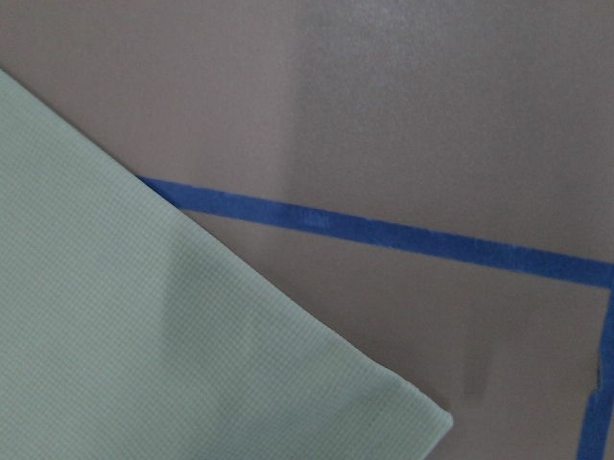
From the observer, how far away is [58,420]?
0.18 meters

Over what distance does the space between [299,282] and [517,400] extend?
3.78 inches

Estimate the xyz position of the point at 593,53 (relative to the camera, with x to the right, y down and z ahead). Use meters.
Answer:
(0.110, -0.068, 0.170)

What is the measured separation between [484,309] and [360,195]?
65mm

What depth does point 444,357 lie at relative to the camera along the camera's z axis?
17.3 centimetres

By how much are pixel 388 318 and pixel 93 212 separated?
125 mm

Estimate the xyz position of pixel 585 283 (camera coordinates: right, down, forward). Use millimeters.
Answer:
(107, 21, 171)

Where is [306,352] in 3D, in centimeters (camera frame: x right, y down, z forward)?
(-0.1, 4.9, 17.5)

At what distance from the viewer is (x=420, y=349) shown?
6.83 inches

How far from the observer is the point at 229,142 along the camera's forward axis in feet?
0.58

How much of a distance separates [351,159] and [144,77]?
8.9 centimetres

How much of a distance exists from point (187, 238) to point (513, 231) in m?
0.13

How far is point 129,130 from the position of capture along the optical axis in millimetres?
178

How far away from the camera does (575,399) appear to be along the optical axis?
171 mm

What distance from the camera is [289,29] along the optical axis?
175 millimetres

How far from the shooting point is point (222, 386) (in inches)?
6.96

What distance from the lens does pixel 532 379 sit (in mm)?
172

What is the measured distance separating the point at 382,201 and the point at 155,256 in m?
0.09
